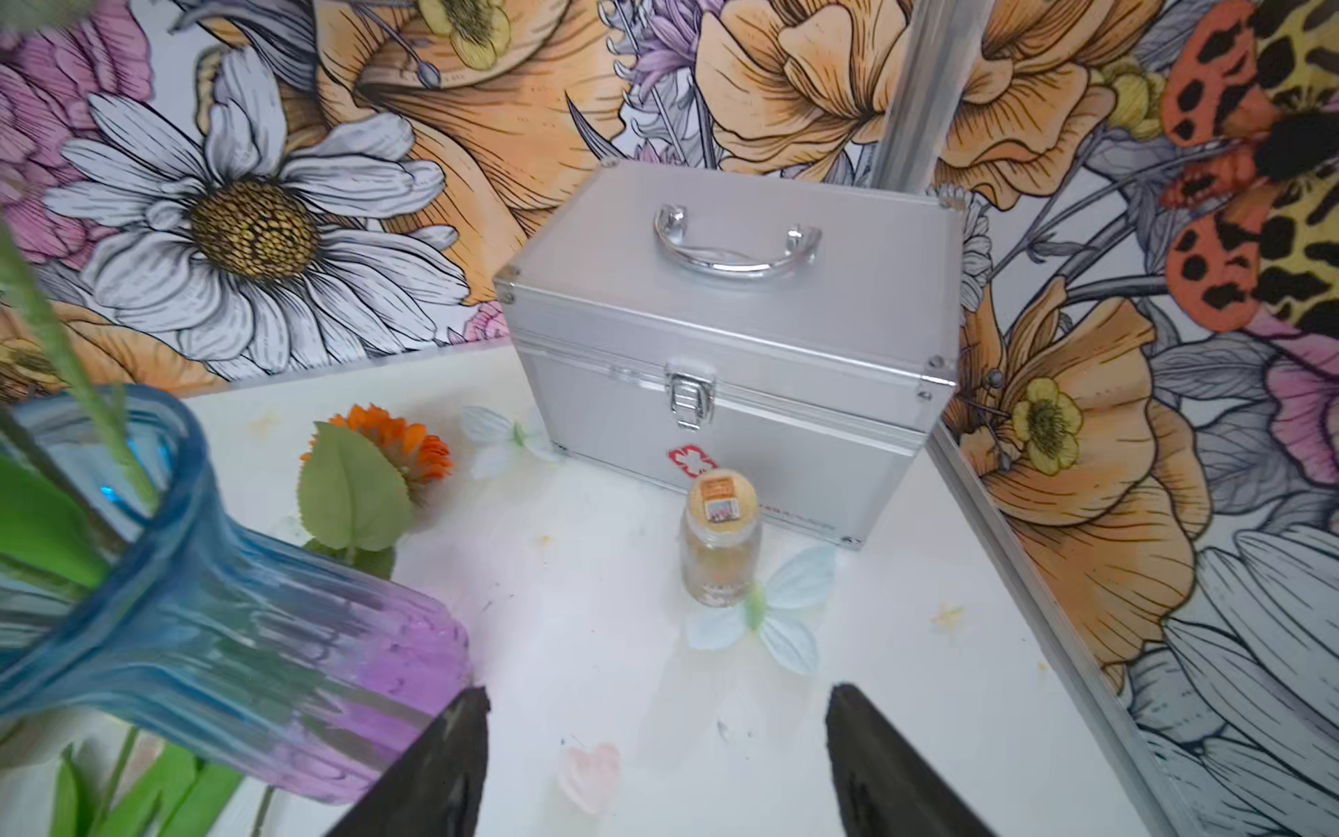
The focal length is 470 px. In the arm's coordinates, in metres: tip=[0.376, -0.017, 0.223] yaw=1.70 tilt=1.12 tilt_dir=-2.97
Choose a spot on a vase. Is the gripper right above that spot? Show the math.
Vase: pixel (281, 660)
Spot straight below the gripper: (689, 784)
Gap right in the picture ≈ -0.165 m
Gap up in the picture ≈ 0.032 m
Picture right, in the arm's axes = (cos(yaw), sin(yaw)) = (cos(1.70), sin(1.70)) = (-0.129, 0.992)
Picture up, in the arm's axes = (-sin(yaw), cos(yaw)) = (-0.992, -0.129)
Move = gap right × picture right + gap up × picture up = -0.165 × (-0.129, 0.992) + 0.032 × (-0.992, -0.129) = (-0.010, -0.168) m
Target = tip + move = (0.376, -0.017) + (-0.010, -0.168) = (0.366, -0.185) m
Distance to move = √((-0.010)² + (-0.168)²) = 0.168 m
Lined up (within 0.02 m)? 0.168 ≥ 0.02, so no
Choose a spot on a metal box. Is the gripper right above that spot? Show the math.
Metal box: pixel (774, 361)
Spot straight below the gripper: (689, 784)
Gap right in the picture ≈ 0.053 m
Gap up in the picture ≈ 0.161 m
Picture right, in the arm's axes = (cos(yaw), sin(yaw)) = (cos(1.70), sin(1.70)) = (-0.129, 0.992)
Picture up, in the arm's axes = (-sin(yaw), cos(yaw)) = (-0.992, -0.129)
Move = gap right × picture right + gap up × picture up = 0.053 × (-0.129, 0.992) + 0.161 × (-0.992, -0.129) = (-0.167, 0.032) m
Target = tip + move = (0.376, -0.017) + (-0.167, 0.032) = (0.209, 0.015) m
Distance to move = √((-0.167)² + 0.032²) = 0.170 m
Lined up (within 0.02 m)? 0.170 ≥ 0.02, so no
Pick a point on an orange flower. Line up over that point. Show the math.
Orange flower: pixel (411, 448)
Spot straight below the gripper: (689, 784)
Gap right in the picture ≈ -0.203 m
Gap up in the picture ≈ 0.192 m
Picture right, in the arm's axes = (cos(yaw), sin(yaw)) = (cos(1.70), sin(1.70)) = (-0.129, 0.992)
Picture up, in the arm's axes = (-sin(yaw), cos(yaw)) = (-0.992, -0.129)
Move = gap right × picture right + gap up × picture up = -0.203 × (-0.129, 0.992) + 0.192 × (-0.992, -0.129) = (-0.164, -0.226) m
Target = tip + move = (0.376, -0.017) + (-0.164, -0.226) = (0.212, -0.243) m
Distance to move = √((-0.164)² + (-0.226)²) = 0.279 m
Lined up before the move (within 0.02 m)? 0.279 ≥ 0.02, so no
